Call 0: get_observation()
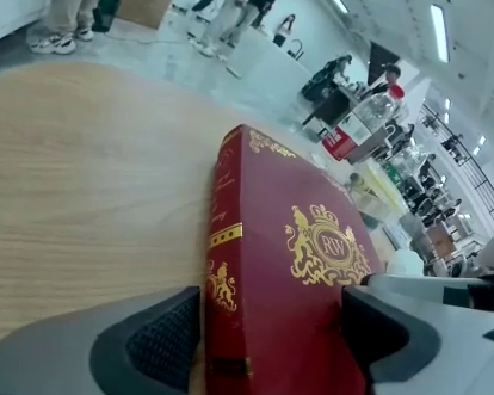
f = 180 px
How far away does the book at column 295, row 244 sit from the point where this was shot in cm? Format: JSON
{"result_cm": 9.5}

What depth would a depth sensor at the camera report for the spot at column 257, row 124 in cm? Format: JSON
{"result_cm": 29.8}

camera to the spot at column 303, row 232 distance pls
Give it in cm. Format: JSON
{"result_cm": 10.1}

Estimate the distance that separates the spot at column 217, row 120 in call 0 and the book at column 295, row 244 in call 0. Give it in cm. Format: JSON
{"result_cm": 19.8}

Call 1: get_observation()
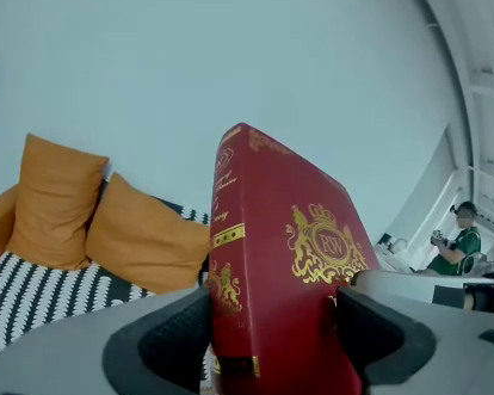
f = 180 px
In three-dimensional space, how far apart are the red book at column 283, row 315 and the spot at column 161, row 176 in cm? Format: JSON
{"result_cm": 84.5}

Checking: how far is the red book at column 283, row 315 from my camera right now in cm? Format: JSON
{"result_cm": 6.9}

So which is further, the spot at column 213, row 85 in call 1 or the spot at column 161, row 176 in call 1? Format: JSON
{"result": "spot at column 161, row 176 in call 1"}

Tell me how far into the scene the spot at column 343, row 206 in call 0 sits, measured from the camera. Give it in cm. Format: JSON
{"result_cm": 13.4}

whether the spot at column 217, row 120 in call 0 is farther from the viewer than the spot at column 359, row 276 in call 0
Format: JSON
{"result": true}

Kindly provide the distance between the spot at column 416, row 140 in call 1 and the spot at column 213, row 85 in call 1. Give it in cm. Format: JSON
{"result_cm": 159.8}

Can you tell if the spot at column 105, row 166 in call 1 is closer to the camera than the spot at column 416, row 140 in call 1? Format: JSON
{"result": true}

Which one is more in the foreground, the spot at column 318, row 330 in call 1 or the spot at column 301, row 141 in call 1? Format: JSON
{"result": "spot at column 318, row 330 in call 1"}

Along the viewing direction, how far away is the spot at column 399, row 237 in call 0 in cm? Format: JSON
{"result_cm": 41.5}

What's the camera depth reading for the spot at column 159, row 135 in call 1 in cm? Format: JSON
{"result_cm": 71.9}

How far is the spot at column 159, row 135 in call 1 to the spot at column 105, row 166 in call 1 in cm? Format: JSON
{"result_cm": 26.6}

